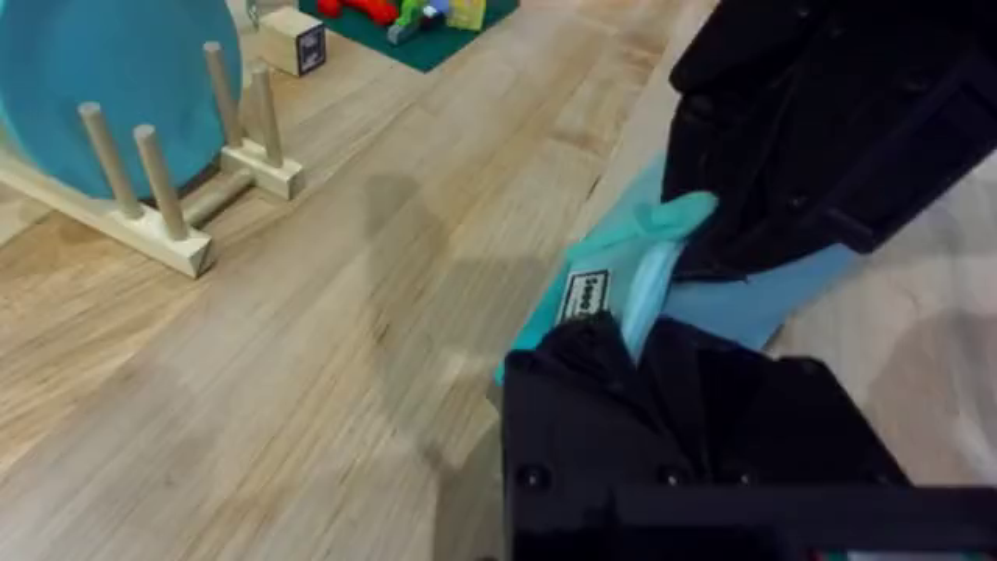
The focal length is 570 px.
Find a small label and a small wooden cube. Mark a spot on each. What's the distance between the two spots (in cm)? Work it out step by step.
Small label: at (588, 296), depth: about 20.9 cm
Small wooden cube: at (293, 42), depth: about 36.3 cm
Offset across the image: about 22.8 cm
Depth offset = 36.3 - 20.9 = 15.4 cm
Total distance = sqrt(offset across the image^2 + depth offset^2) = sqrt(22.8^2 + 15.4^2) = 27.5 cm
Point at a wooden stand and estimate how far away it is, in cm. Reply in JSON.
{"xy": [106, 153], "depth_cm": 23.4}
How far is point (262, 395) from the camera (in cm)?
23.5
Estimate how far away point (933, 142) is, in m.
0.134
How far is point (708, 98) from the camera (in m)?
0.194
